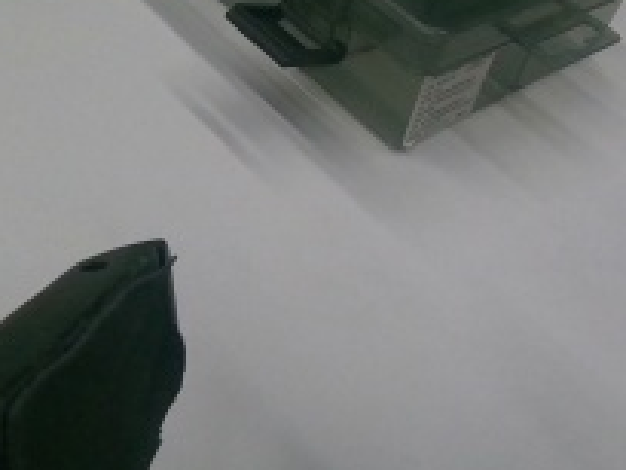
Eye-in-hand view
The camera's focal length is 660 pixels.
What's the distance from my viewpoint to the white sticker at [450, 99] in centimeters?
20.7 cm.
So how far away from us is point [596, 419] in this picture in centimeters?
15.7 cm.
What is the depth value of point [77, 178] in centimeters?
18.5 cm.
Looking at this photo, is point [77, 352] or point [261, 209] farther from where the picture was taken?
Point [261, 209].
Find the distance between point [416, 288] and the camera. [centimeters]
17.6 cm.
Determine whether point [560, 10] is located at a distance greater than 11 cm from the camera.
Yes.
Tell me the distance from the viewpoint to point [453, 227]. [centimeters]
19.2 cm.
